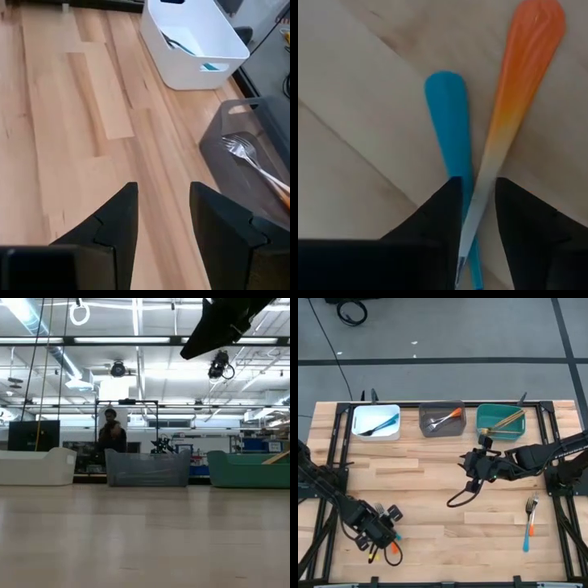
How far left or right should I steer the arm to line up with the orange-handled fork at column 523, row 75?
1.7 centimeters to the right
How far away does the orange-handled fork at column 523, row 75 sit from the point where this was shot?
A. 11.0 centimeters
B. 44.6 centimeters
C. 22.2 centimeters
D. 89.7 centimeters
A. 11.0 centimeters
